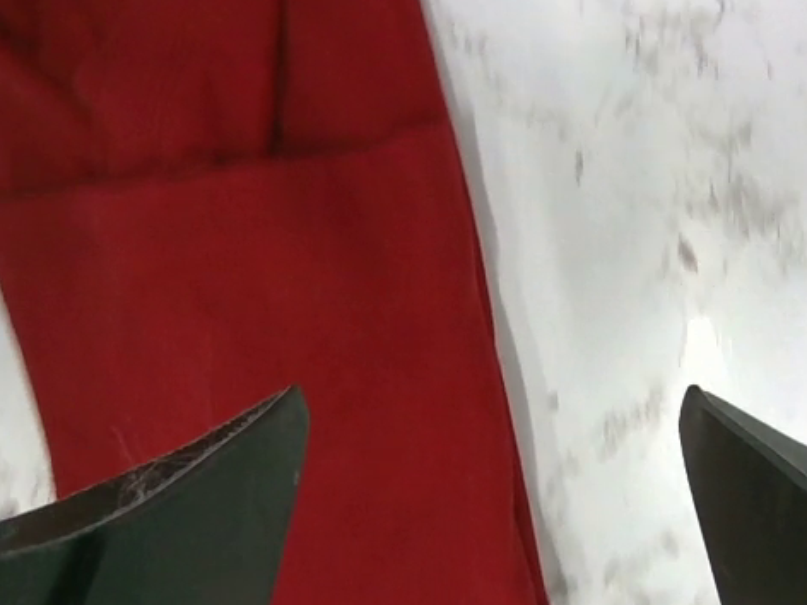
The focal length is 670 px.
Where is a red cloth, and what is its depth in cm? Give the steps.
Pixel: (223, 211)
Endpoints: (12, 320), (474, 231)
Size in pixels = sqrt((474 - 12)^2 + (320 - 231)^2) = 470 px
Physical size: about 19.8 cm
Distance from the camera = focal length * physical size / size in pixels = 670 * 19.8 / 470 = 28.2 cm
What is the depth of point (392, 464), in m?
0.266
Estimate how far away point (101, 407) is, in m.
0.268
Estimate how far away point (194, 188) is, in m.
0.267
